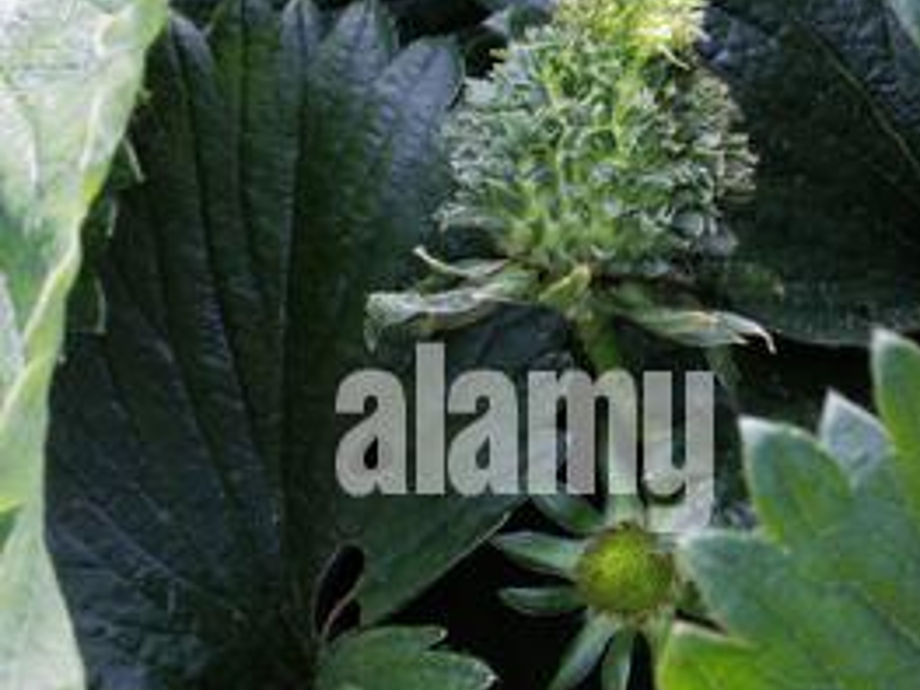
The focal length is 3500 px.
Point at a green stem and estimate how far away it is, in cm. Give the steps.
Pixel: (617, 439)
Edges: (592, 309), (627, 516)
Size in pixels = √((627 - 592)² + (516 - 309)²) = 210 px
Real size ≈ 1.7 cm
Depth = focal length × real size / size in pixels = 3500 × 1.7 / 210 = 28.3 cm
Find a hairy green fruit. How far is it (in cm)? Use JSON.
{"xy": [592, 173], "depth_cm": 27.7}
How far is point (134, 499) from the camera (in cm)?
30.9
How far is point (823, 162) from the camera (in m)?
0.310
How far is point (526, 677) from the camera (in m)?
0.306
